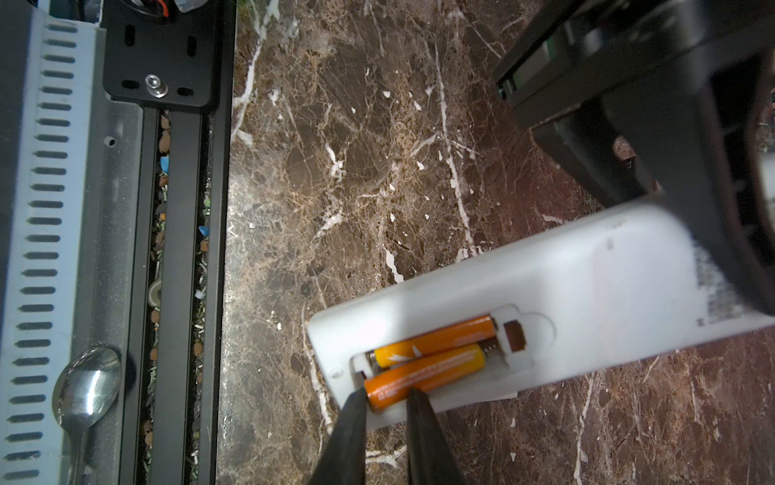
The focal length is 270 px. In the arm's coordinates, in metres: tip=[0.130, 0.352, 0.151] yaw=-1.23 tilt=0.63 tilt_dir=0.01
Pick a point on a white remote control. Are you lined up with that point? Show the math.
White remote control: at (587, 285)
Spot straight below the gripper: (381, 406)
Gap right in the picture ≈ 0.059 m
Gap up in the picture ≈ 0.040 m
Picture right, in the arm's axes = (cos(yaw), sin(yaw)) = (cos(-1.23), sin(-1.23)) = (0.334, -0.942)
Picture up, in the arm's axes = (-sin(yaw), cos(yaw)) = (0.942, 0.334)
Move = gap right * picture right + gap up * picture up = 0.059 * (0.334, -0.942) + 0.040 * (0.942, 0.334) = (0.057, -0.042) m
Goal = tip + move = (0.130, 0.352) + (0.057, -0.042) = (0.187, 0.310) m
Distance to move = sqrt(0.057^2 + (-0.042)^2) = 0.071 m
Lined up (within 0.02 m)? 0.071 >= 0.02, so no
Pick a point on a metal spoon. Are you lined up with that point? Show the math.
Metal spoon: at (86, 390)
Spot straight below the gripper: (381, 406)
Gap right in the picture ≈ -0.170 m
Gap up in the picture ≈ -0.025 m, after correcting for the viewing angle (in raw pixels, the point is above the landing spot)
Picture right, in the arm's axes = (cos(yaw), sin(yaw)) = (cos(-1.23), sin(-1.23)) = (0.334, -0.942)
Picture up, in the arm's axes = (-sin(yaw), cos(yaw)) = (0.942, 0.334)
Move = gap right * picture right + gap up * picture up = -0.170 * (0.334, -0.942) + (-0.025) * (0.942, 0.334) = (-0.080, 0.152) m
Goal = tip + move = (0.130, 0.352) + (-0.080, 0.152) = (0.050, 0.504) m
Distance to move = sqrt((-0.080)^2 + 0.152^2) = 0.172 m
Lined up (within 0.02 m)? 0.172 >= 0.02, so no
